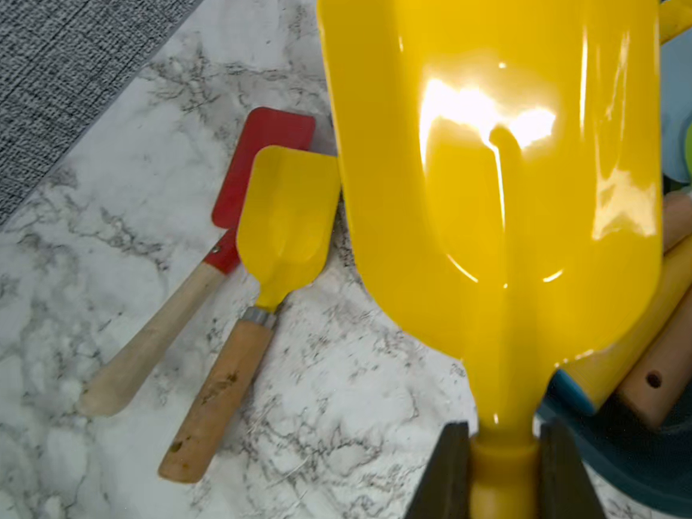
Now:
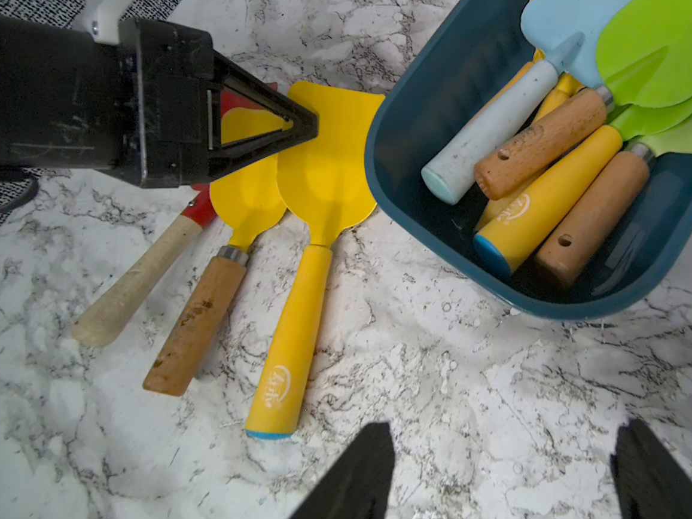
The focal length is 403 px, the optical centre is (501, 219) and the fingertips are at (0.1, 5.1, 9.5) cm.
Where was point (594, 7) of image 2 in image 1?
[684, 88]
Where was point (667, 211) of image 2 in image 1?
out of view
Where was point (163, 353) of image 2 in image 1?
[182, 435]
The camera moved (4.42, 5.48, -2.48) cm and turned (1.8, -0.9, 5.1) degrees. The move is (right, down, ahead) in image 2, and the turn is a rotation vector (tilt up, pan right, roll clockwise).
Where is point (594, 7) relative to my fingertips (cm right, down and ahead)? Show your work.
In image 1: (684, 88)
Lens distortion: small
Corrected for the turn = (684, 88) rotated by (-1.8, 0.9, -5.1) degrees = (678, 85)
Disparity in x = 678 - 594 = 84 px
Pixels from centre = 678 - 501 = 177 px
Depth = (focal length · move right - pixels from centre · move ahead) / disparity = (403 · 4.42 - 177 · (-2.48)) / 84 = (1781.26 - (-438.96)) / 84 = 2220.22 / 84 = 26.4 cm
Right of the camera ≈ 6.1 cm
Down from the camera ≈ -13.0 cm
Offset = (right, down, depth) - fingertips = (6.1, -13.0, 26.4) - (0.1, 5.1, 9.5) = (6.0, -18.1, 16.9) cm
Would the fingertips close on that exact spot? no
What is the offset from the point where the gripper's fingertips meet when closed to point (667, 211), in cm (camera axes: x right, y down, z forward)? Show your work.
In image 1: out of view, so can't triangulate
Depth ≈ 22.0 cm
Right of the camera = (x - centre x) · depth / focal length = (667 - 501) · 22.0 / 403 = 9.1 cm
Down from the camera = (y - centre y) · depth / focal length = (211 - 219) · 22.0 / 403 = -0.4 cm
Offset = (right, down, depth) - fingertips = (9.1, -0.4, 22.0) - (0.1, 5.1, 9.5) = (9.0, -5.5, 12.5) cm
Would the fingertips close on that exact spot? no
